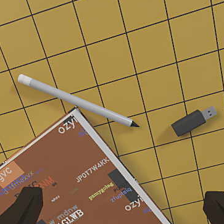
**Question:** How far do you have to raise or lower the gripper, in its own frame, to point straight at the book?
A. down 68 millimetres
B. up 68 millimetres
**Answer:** A.

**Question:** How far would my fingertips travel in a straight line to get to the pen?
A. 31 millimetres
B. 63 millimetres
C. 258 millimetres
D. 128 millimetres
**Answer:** D.

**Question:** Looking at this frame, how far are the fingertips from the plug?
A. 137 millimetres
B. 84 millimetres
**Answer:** A.

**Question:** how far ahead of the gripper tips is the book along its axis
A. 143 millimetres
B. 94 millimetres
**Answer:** B.

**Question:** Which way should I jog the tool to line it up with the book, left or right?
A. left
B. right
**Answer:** A.

